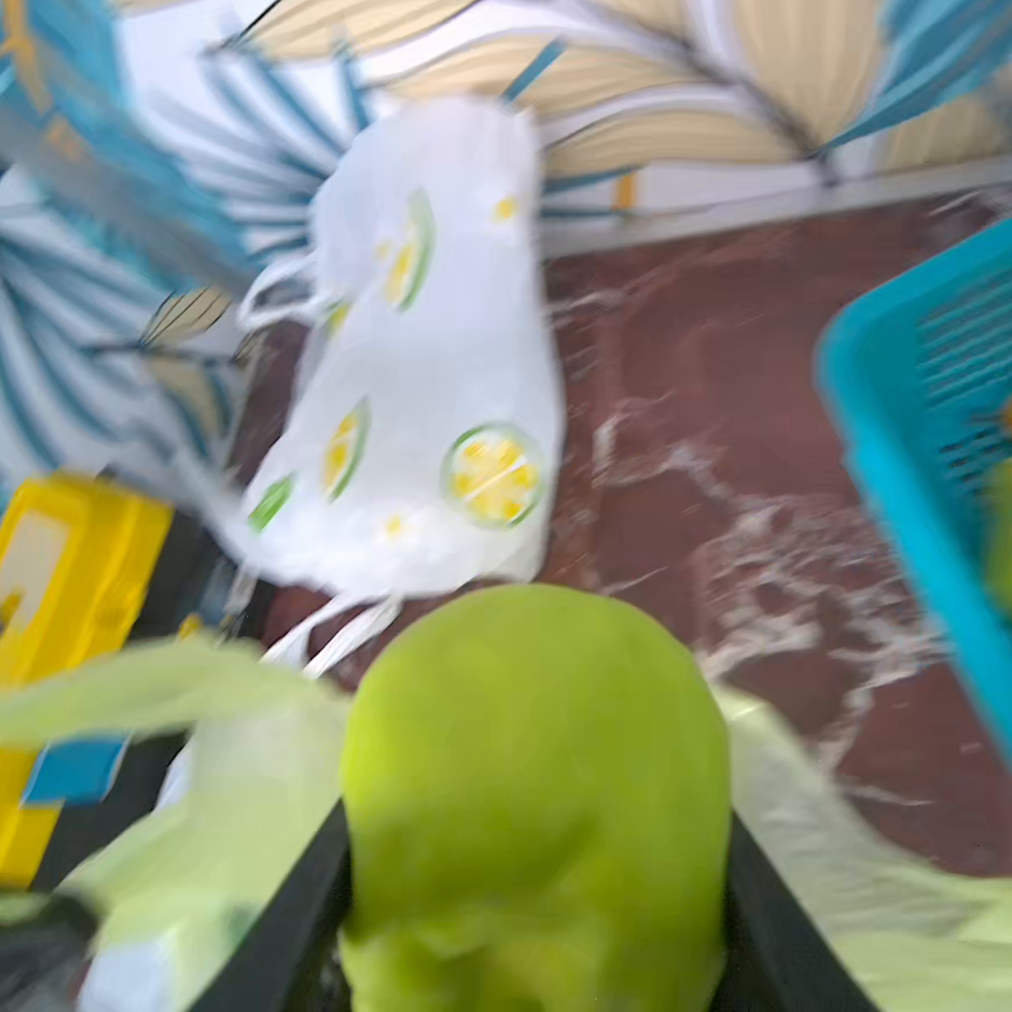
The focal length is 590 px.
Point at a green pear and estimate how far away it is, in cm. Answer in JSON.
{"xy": [536, 760], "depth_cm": 7.4}
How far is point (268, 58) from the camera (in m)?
0.433
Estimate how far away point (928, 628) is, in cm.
31.5
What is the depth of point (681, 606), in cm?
38.2
